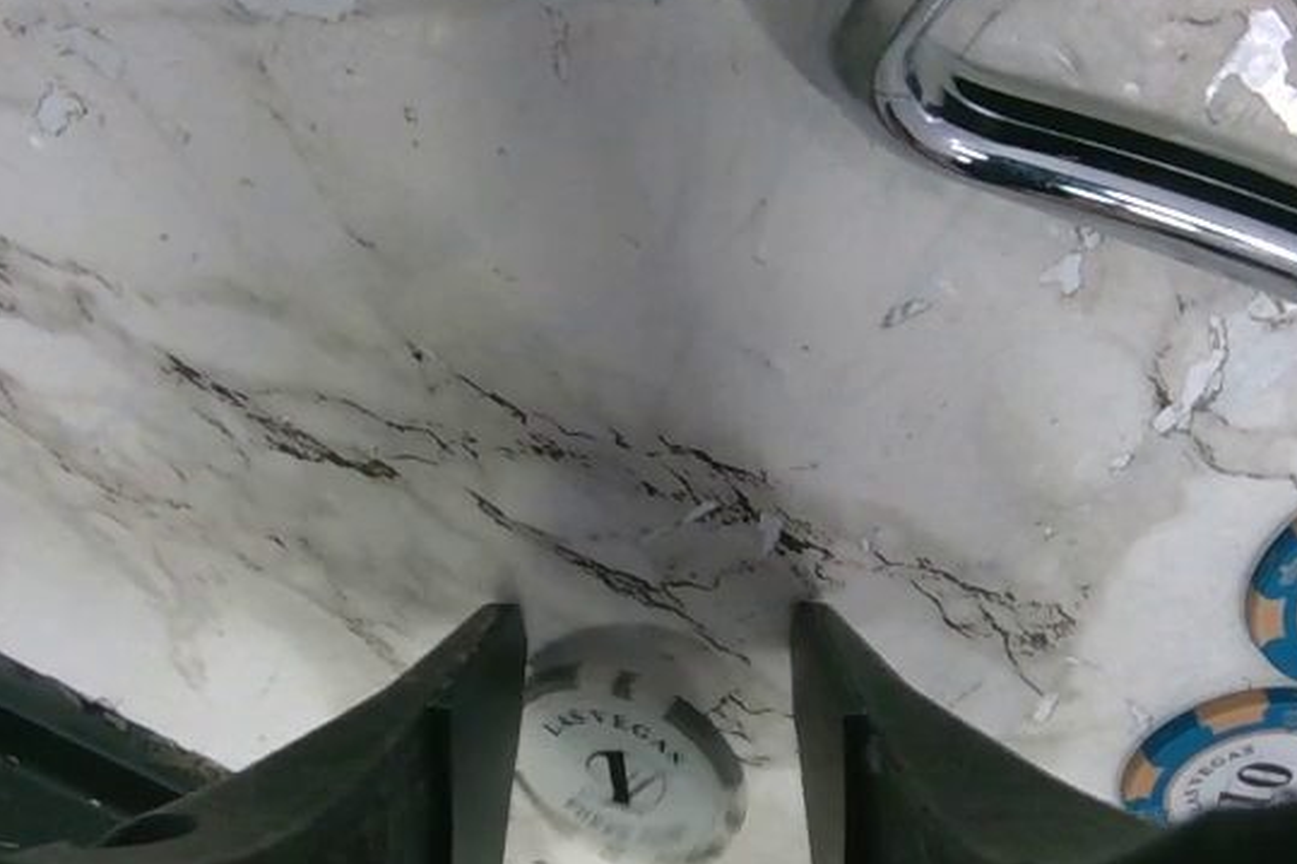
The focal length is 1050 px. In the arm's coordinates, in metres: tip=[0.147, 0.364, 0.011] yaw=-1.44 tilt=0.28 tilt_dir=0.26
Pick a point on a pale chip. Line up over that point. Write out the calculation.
Pale chip: pixel (629, 754)
Spot straight below the gripper: (662, 617)
Gap right in the picture ~ -0.005 m
Gap up in the picture ~ -0.025 m
Picture right, in the arm's axes = (cos(yaw), sin(yaw)) = (cos(-1.44), sin(-1.44)) = (0.130, -0.991)
Picture up, in the arm's axes = (-sin(yaw), cos(yaw)) = (0.991, 0.130)
Move = gap right * picture right + gap up * picture up = -0.005 * (0.130, -0.991) + (-0.025) * (0.991, 0.130) = (-0.025, 0.002) m
Target = tip + move = (0.147, 0.364) + (-0.025, 0.002) = (0.122, 0.366) m
Length of the move = sqrt((-0.025)**2 + 0.002**2) = 0.025 m
Lined up to begin with (within 0.02 m)? 0.025 >= 0.02, so no
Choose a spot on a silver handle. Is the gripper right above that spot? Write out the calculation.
Silver handle: pixel (1238, 220)
Spot straight below the gripper: (662, 617)
Gap right in the picture ~ 0.061 m
Gap up in the picture ~ 0.063 m
Picture right, in the arm's axes = (cos(yaw), sin(yaw)) = (cos(-1.44), sin(-1.44)) = (0.130, -0.991)
Picture up, in the arm's axes = (-sin(yaw), cos(yaw)) = (0.991, 0.130)
Move = gap right * picture right + gap up * picture up = 0.061 * (0.130, -0.991) + 0.063 * (0.991, 0.130) = (0.070, -0.052) m
Target = tip + move = (0.147, 0.364) + (0.070, -0.052) = (0.217, 0.312) m
Length of the move = sqrt(0.070**2 + (-0.052)**2) = 0.087 m
Lined up (within 0.02 m)? 0.087 >= 0.02, so no
